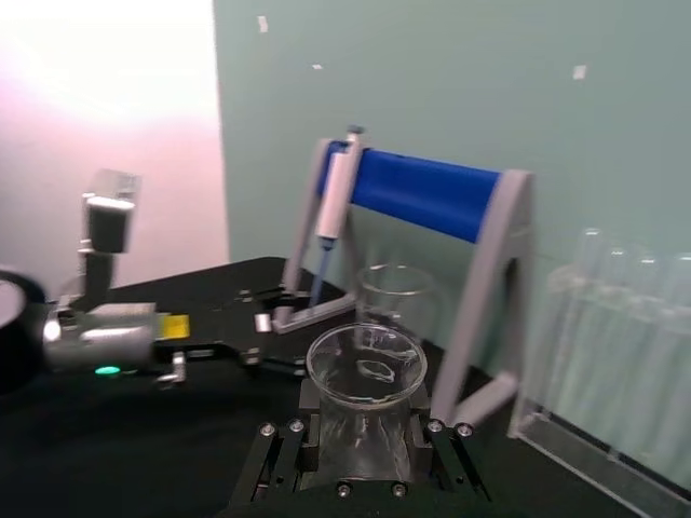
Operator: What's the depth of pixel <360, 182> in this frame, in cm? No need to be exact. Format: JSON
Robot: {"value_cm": 51}
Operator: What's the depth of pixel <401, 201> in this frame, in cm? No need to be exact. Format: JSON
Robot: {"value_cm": 47}
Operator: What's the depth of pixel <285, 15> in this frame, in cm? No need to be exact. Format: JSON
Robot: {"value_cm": 73}
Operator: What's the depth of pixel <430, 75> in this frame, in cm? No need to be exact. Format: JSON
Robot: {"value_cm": 52}
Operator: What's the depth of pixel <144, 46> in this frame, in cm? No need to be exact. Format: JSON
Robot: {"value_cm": 87}
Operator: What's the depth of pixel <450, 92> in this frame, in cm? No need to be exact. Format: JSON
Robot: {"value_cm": 51}
